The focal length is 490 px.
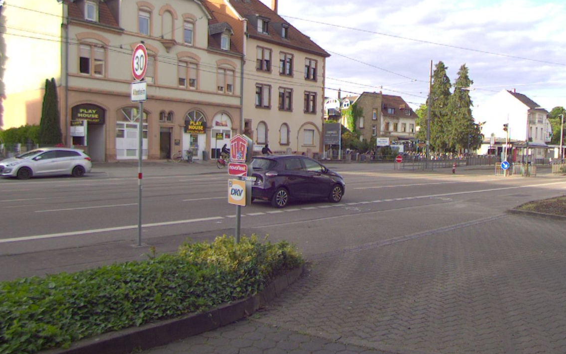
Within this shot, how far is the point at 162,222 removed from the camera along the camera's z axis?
11.3m

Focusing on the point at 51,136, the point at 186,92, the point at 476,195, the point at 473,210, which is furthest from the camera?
the point at 186,92

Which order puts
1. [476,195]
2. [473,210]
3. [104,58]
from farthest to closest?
[104,58] > [476,195] > [473,210]

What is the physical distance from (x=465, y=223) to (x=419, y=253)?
3892 mm

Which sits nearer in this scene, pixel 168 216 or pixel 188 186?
pixel 168 216

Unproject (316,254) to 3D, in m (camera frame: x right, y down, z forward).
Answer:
(0.57, 1.23, 8.15)

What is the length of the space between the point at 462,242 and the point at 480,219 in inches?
134

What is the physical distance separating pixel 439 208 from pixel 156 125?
92.9ft

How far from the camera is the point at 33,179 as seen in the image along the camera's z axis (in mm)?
21579

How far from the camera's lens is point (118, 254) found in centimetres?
770

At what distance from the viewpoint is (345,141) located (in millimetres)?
65662

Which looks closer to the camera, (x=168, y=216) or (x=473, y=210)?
(x=168, y=216)

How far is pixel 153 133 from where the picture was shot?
3840 centimetres

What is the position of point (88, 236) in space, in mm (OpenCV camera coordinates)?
(-3732, 1098, 9606)

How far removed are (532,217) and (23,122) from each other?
3397 cm

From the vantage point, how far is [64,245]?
325 inches

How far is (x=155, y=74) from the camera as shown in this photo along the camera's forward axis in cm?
3821

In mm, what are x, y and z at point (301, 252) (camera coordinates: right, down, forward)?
(315, 1216, 8263)

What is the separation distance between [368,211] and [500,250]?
232 inches

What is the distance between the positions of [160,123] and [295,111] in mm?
16119

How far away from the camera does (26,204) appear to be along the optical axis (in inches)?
516

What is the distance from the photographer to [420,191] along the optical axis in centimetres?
1970

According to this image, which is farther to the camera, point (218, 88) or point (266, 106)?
point (266, 106)
